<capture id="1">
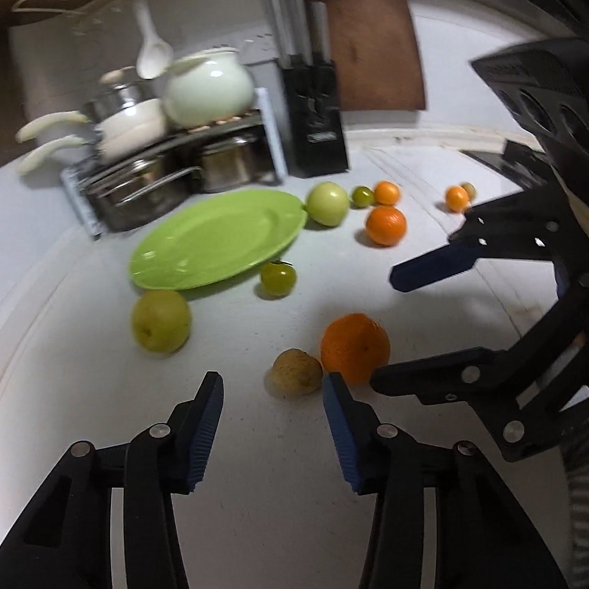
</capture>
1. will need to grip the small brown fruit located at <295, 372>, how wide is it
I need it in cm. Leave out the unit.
2.8
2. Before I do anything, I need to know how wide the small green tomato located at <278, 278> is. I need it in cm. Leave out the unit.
2.9
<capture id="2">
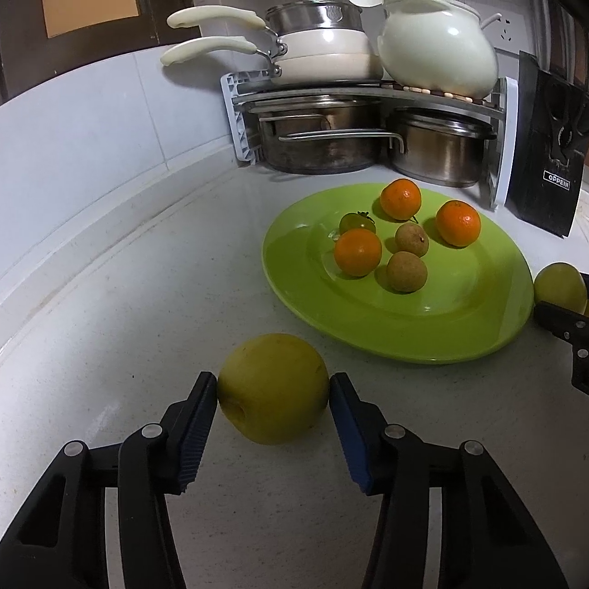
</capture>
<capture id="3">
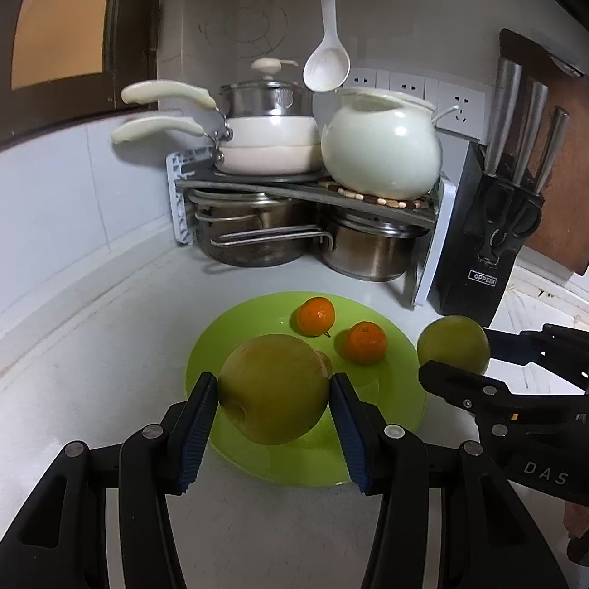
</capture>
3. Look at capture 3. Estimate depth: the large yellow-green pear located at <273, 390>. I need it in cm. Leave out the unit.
9.9
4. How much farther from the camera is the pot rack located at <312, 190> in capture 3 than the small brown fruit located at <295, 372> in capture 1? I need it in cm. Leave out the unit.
16.3
